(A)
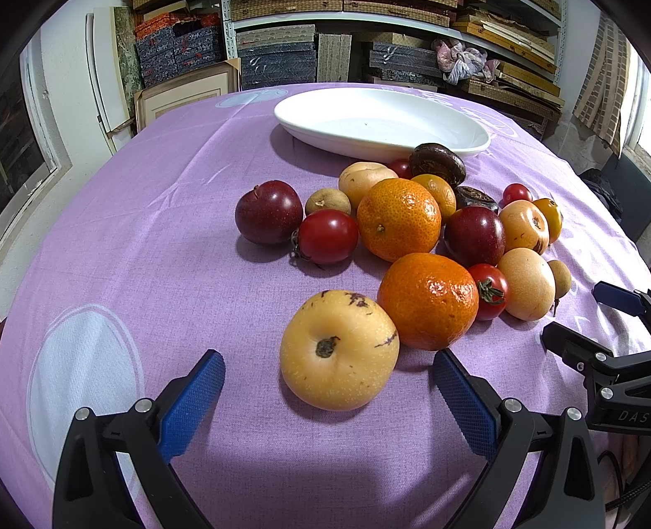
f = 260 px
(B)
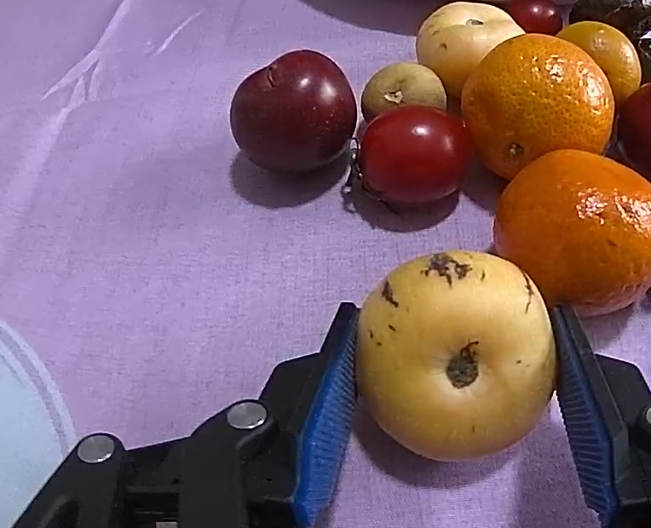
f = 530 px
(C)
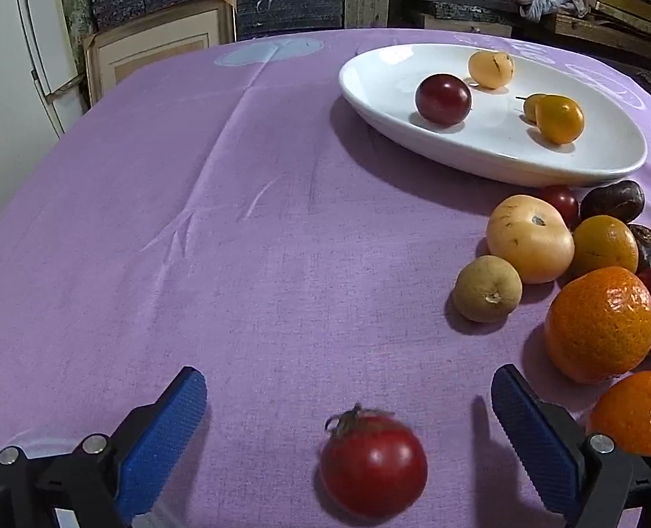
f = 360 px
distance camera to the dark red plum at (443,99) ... 0.214 meters.
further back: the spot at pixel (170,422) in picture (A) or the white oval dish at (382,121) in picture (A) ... The white oval dish at (382,121) in picture (A).
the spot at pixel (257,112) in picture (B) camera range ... 0.153 meters.
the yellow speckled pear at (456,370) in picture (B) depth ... 0.102 meters.
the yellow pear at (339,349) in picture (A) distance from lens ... 0.083 meters.
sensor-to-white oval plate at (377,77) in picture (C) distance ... 0.286 meters.
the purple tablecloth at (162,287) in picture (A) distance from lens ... 0.144 meters.
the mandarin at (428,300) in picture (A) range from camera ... 0.091 meters.
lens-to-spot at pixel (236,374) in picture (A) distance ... 0.110 meters.
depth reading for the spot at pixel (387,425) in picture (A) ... 0.093 meters.
